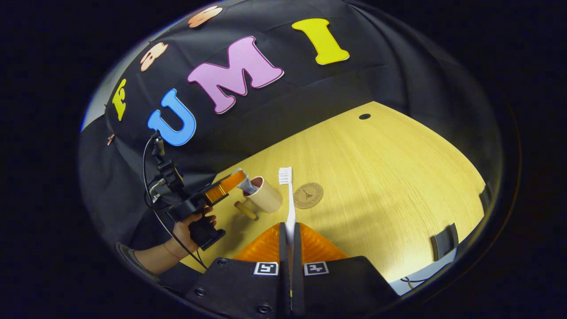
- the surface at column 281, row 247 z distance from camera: 9.5 cm
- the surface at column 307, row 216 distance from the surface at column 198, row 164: 78.0 cm
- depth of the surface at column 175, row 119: 55.6 cm
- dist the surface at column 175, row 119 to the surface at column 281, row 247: 81.1 cm
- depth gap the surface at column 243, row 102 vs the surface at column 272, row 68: 10.9 cm
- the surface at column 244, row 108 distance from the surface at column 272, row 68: 24.6 cm
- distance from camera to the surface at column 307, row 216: 33.3 cm
